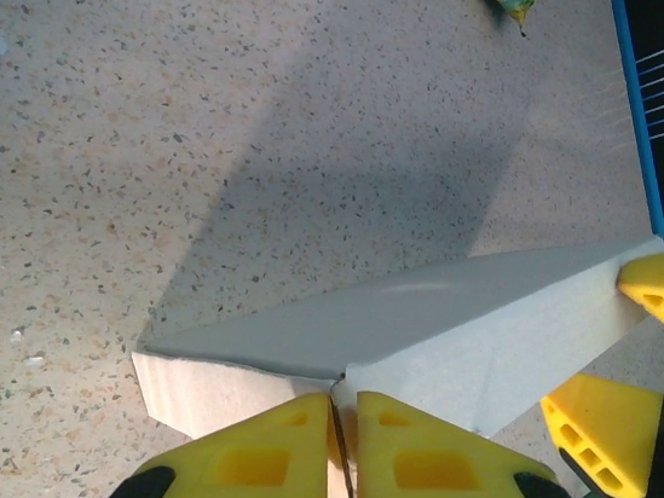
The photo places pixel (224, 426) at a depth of 0.131 metres.
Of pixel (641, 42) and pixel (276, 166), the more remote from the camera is pixel (641, 42).
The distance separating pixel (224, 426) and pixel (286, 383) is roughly 0.041 metres.
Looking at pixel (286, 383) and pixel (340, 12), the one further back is pixel (340, 12).
